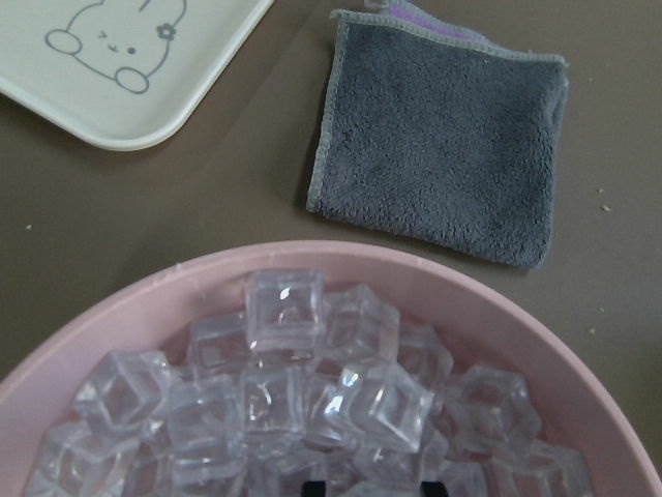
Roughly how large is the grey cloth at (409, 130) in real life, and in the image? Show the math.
True span ≈ 12.0 cm
Opposite edges: (324, 111), (554, 165)
Span in the image = √((554 − 324)² + (165 − 111)²) = 236 px
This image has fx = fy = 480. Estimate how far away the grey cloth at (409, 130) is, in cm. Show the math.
Depth = focal length × true span / span in the image = 480 × 12.0 / 236 = 24.4 cm
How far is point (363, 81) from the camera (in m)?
0.252
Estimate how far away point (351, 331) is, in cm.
16.2
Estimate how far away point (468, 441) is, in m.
0.167
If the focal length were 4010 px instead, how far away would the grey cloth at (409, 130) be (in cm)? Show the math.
Depth = focal length × true span / span in the image = 4010 × 12.0 / 236 = 203.9 cm
